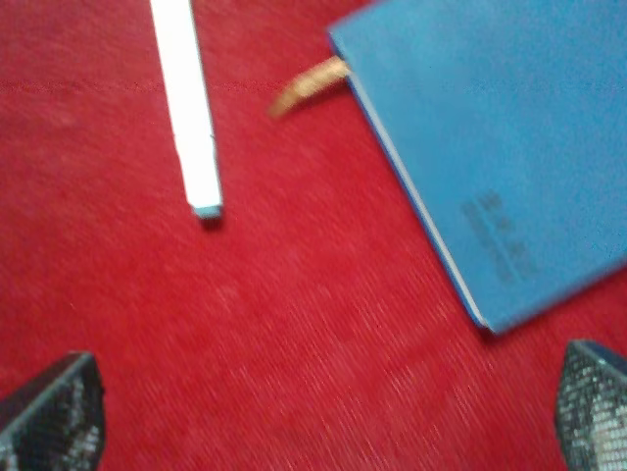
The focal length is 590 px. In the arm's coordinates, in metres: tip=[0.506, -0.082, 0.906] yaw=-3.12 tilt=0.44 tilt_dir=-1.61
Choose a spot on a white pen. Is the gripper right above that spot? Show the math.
White pen: at (188, 109)
Where the gripper would land: (311, 318)
Gap right in the picture ~ -0.056 m
Gap up in the picture ~ 0.099 m
Picture right, in the arm's axes = (cos(yaw), sin(yaw)) = (cos(-3.12), sin(-3.12)) = (-1.000, -0.022)
Picture up, in the arm's axes = (-sin(yaw), cos(yaw)) = (0.022, -1.000)
Move = gap right * picture right + gap up * picture up = -0.056 * (-1.000, -0.022) + 0.099 * (0.022, -1.000) = (0.058, -0.098) m
Goal = tip + move = (0.506, -0.082) + (0.058, -0.098) = (0.564, -0.180) m
Length of the move = sqrt(0.058**2 + (-0.098)**2) = 0.114 m
Lined up (within 0.02 m)? 0.114 >= 0.02, so no
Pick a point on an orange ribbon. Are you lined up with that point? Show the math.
Orange ribbon: at (309, 82)
Where the gripper would land: (311, 318)
Gap right in the picture ~ 0.000 m
Gap up in the picture ~ 0.112 m
Picture right, in the arm's axes = (cos(yaw), sin(yaw)) = (cos(-3.12), sin(-3.12)) = (-1.000, -0.022)
Picture up, in the arm's axes = (-sin(yaw), cos(yaw)) = (0.022, -1.000)
Move = gap right * picture right + gap up * picture up = 0.000 * (-1.000, -0.022) + 0.112 * (0.022, -1.000) = (0.002, -0.112) m
Goal = tip + move = (0.506, -0.082) + (0.002, -0.112) = (0.508, -0.194) m
Length of the move = sqrt(0.002**2 + (-0.112)**2) = 0.112 m
Lined up (within 0.02 m)? 0.112 >= 0.02, so no
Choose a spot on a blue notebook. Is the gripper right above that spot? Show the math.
Blue notebook: at (490, 129)
Where the gripper would land: (311, 318)
Gap right in the picture ~ 0.081 m
Gap up in the picture ~ 0.086 m
Picture right, in the arm's axes = (cos(yaw), sin(yaw)) = (cos(-3.12), sin(-3.12)) = (-1.000, -0.022)
Picture up, in the arm's axes = (-sin(yaw), cos(yaw)) = (0.022, -1.000)
Move = gap right * picture right + gap up * picture up = 0.081 * (-1.000, -0.022) + 0.086 * (0.022, -1.000) = (-0.079, -0.088) m
Goal = tip + move = (0.506, -0.082) + (-0.079, -0.088) = (0.427, -0.170) m
Length of the move = sqrt((-0.079)**2 + (-0.088)**2) = 0.118 m
Lined up (within 0.02 m)? 0.118 >= 0.02, so no
